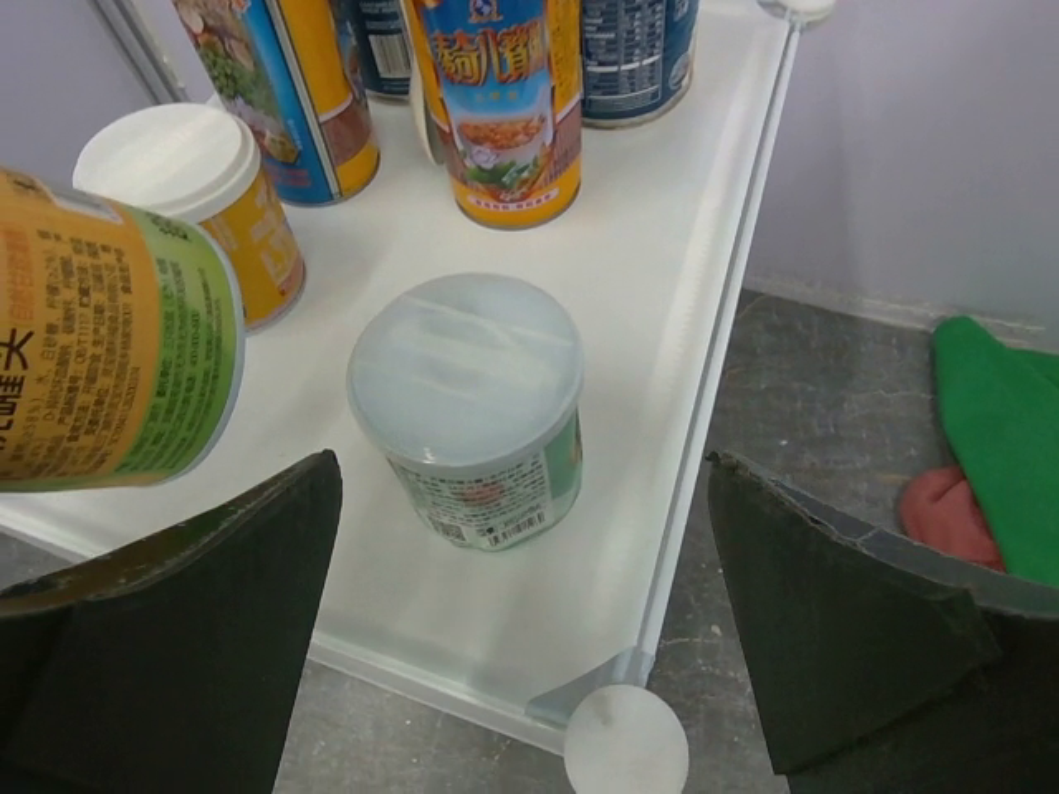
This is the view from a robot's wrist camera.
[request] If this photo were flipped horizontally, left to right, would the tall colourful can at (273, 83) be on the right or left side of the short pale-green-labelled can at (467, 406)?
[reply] right
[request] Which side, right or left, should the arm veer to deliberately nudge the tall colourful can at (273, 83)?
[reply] left
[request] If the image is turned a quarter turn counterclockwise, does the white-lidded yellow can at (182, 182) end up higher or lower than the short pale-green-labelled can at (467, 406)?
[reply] lower
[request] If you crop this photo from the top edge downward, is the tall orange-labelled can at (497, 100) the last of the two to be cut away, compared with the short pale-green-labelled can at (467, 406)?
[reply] no
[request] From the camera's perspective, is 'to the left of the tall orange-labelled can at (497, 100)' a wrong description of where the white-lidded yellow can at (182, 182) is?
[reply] no
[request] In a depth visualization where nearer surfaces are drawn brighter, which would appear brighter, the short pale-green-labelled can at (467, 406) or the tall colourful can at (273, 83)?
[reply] the short pale-green-labelled can
